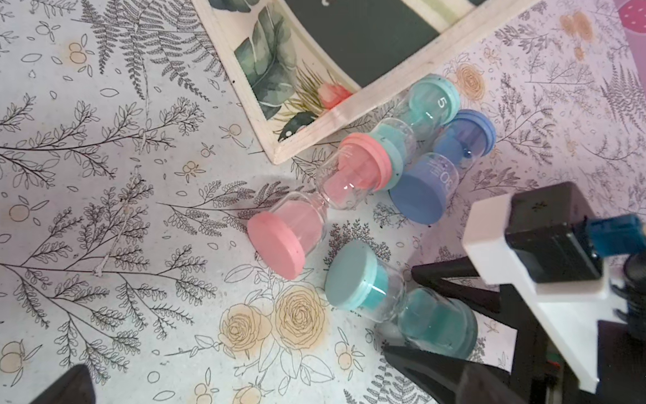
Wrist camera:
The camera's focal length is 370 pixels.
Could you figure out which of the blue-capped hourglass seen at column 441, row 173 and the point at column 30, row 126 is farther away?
blue-capped hourglass seen at column 441, row 173

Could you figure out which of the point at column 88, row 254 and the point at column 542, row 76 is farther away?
point at column 542, row 76

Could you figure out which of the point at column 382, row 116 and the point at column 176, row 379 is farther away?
point at column 382, row 116

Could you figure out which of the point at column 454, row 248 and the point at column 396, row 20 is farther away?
point at column 454, row 248

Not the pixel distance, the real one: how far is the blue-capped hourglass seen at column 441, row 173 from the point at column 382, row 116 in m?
0.069

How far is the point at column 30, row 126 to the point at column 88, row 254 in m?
0.076

